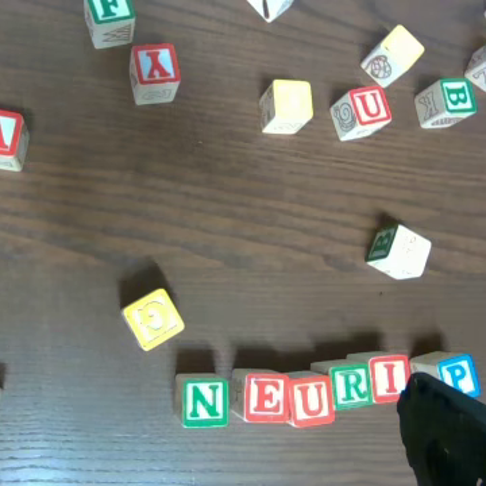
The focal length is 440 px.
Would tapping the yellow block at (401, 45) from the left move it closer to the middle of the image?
no
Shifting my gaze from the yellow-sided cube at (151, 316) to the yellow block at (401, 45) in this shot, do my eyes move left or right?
right
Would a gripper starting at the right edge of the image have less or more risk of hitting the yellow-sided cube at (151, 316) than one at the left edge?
less
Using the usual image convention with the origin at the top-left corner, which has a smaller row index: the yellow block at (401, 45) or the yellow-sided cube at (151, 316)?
the yellow block
